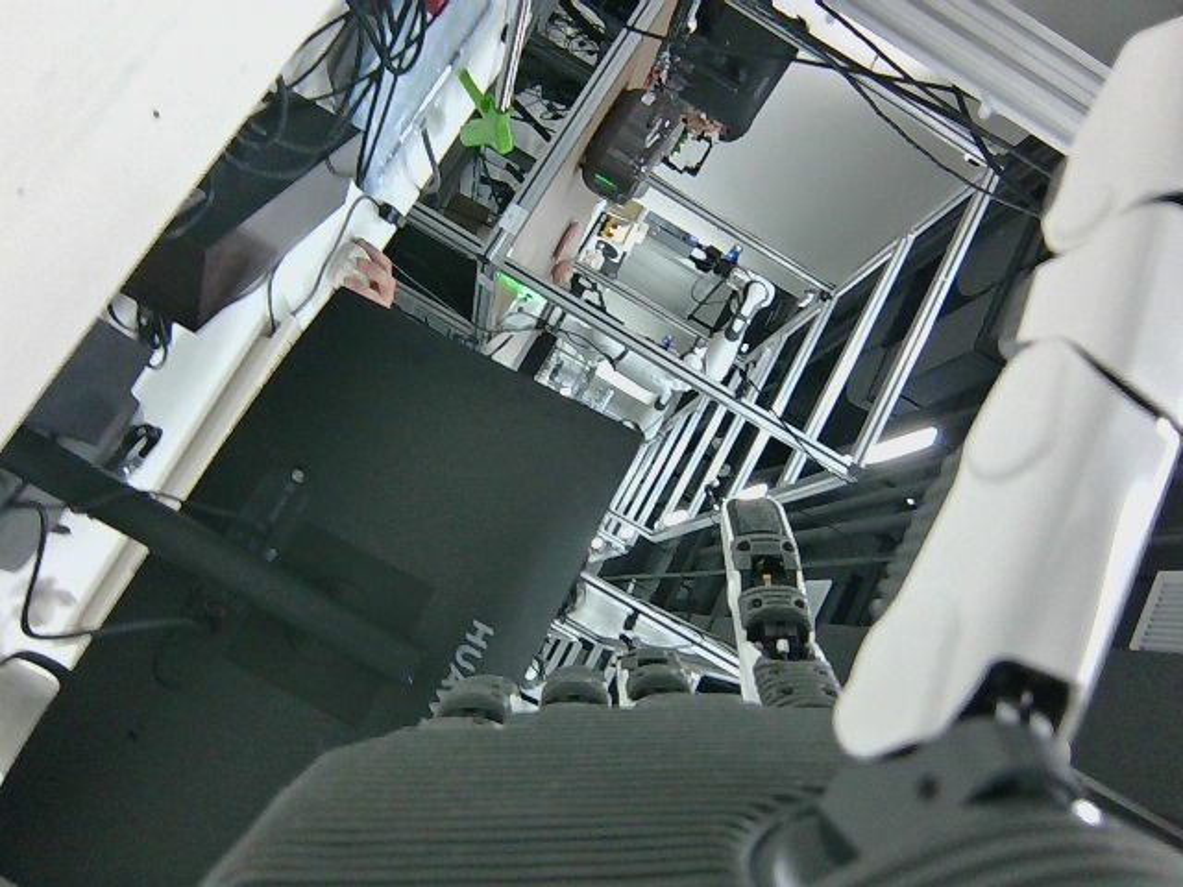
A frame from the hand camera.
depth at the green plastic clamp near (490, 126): 1159 millimeters.
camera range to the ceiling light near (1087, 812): 69 millimeters.
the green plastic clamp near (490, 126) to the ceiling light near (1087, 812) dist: 1199 millimeters.
